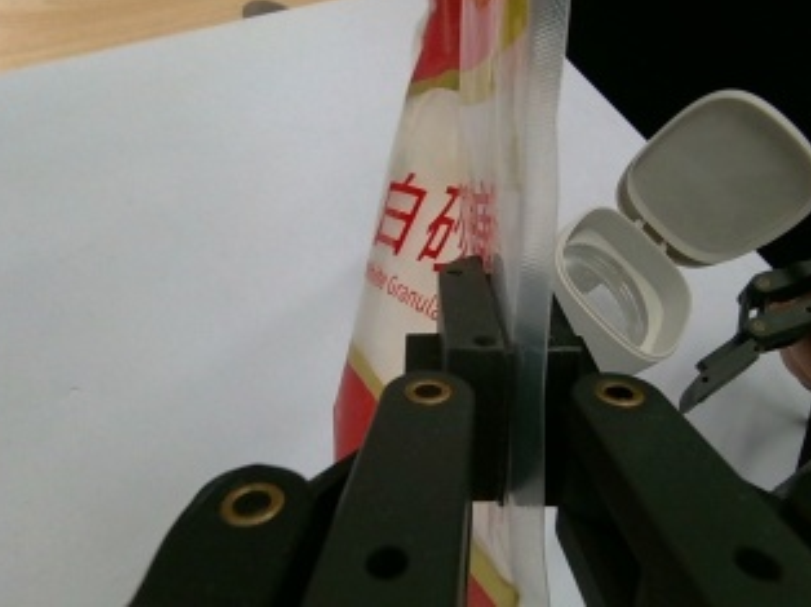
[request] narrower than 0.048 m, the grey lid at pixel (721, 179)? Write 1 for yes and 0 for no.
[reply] 0
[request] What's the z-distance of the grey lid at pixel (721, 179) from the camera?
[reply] 26.7 cm
